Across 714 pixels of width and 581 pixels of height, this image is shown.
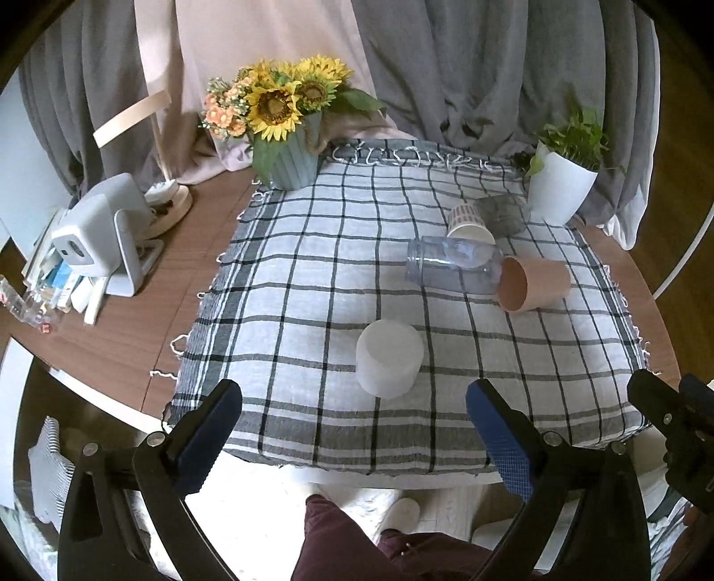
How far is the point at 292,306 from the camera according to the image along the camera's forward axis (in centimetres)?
34.7

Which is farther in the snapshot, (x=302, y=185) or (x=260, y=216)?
(x=302, y=185)

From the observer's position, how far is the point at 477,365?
0.948ft

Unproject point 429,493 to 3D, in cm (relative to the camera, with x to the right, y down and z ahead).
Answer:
(27.5, 69.1, 80.2)

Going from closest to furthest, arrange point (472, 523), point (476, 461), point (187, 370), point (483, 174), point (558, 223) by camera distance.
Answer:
1. point (476, 461)
2. point (187, 370)
3. point (558, 223)
4. point (483, 174)
5. point (472, 523)

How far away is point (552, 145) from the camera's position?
34.0 centimetres

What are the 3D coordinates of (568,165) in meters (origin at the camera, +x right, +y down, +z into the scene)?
(0.386, -0.248, 0.334)

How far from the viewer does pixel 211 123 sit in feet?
1.027

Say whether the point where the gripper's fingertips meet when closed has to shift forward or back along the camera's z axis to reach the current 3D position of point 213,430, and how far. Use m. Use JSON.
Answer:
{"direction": "back", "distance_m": 0.052}

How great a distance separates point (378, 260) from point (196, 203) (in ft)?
1.526

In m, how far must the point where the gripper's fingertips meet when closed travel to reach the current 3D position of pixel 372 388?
0.146

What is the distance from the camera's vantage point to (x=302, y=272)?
1.244 ft

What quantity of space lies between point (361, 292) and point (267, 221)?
0.231m

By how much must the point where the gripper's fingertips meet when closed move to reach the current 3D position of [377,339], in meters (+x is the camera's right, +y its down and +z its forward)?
(0.022, -0.002, 0.117)

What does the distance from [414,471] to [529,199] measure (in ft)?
1.853

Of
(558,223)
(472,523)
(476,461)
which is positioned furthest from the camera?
(472,523)

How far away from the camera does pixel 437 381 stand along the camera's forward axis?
28.2cm

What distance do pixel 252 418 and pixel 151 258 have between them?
37.7 cm

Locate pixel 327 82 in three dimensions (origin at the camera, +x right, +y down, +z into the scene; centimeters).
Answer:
(-4.2, -34.9, 33.0)

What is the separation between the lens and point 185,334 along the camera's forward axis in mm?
330

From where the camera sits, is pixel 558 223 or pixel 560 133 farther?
pixel 558 223

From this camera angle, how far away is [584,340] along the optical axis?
0.294m

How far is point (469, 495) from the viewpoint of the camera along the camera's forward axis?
779 millimetres

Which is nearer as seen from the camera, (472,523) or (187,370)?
(187,370)

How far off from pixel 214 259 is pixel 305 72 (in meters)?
0.349

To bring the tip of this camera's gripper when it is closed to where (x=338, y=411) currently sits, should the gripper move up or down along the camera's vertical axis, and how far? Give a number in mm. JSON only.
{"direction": "down", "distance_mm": 77}

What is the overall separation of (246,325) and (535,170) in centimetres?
54.0
